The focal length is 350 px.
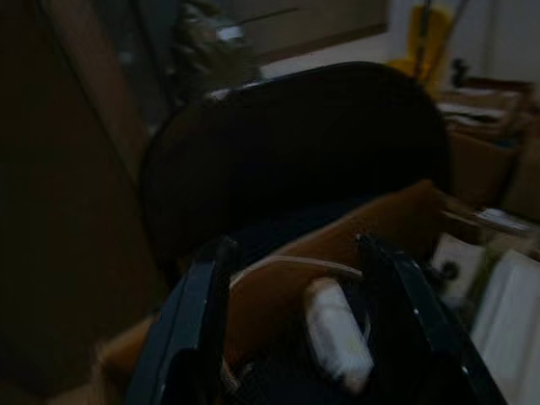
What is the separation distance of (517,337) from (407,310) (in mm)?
294

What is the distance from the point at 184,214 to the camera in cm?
41.0

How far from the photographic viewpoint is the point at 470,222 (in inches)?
16.19

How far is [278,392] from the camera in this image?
0.309 metres

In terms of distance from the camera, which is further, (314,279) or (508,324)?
(314,279)

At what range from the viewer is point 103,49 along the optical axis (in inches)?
18.68

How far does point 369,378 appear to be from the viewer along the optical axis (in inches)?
12.89

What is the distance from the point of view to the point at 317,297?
412 mm

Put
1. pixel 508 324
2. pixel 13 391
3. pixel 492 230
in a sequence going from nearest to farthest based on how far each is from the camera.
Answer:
1. pixel 508 324
2. pixel 492 230
3. pixel 13 391

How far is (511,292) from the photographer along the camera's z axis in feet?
1.047

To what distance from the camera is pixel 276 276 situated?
0.393 metres

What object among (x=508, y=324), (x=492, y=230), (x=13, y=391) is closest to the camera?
(x=508, y=324)

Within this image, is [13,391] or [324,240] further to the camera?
[13,391]

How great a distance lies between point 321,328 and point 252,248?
122mm

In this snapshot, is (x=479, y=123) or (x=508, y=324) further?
(x=479, y=123)

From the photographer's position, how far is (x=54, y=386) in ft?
2.988

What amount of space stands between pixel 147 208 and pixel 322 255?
0.212 metres

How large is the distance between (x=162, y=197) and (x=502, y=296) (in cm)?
36.2

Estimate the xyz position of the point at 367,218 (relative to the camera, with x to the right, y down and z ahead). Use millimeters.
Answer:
(116, 23, 428)

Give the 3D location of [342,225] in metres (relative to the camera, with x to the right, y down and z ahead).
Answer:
(0.084, 0.031, 0.417)

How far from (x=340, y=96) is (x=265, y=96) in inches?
3.59

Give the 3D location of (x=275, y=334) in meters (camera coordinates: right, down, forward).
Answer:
(0.003, 0.163, 0.418)

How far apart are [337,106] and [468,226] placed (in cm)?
21.3
